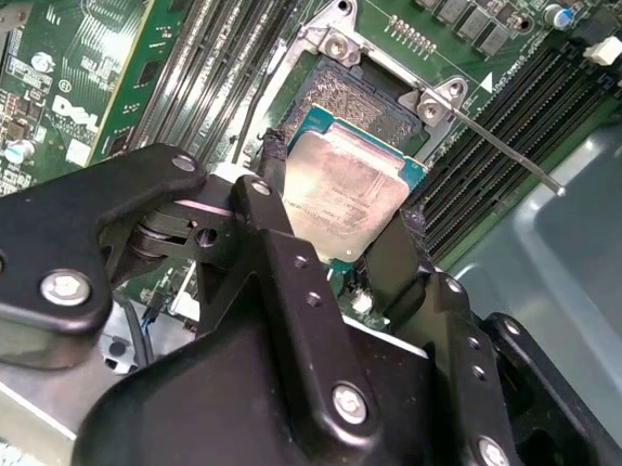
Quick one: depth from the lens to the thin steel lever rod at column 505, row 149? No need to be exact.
18 cm
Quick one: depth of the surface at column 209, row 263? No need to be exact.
11 cm
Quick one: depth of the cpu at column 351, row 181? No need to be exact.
14 cm
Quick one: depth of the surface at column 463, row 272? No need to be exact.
22 cm
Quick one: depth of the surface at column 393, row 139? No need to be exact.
19 cm
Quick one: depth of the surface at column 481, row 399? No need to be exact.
8 cm
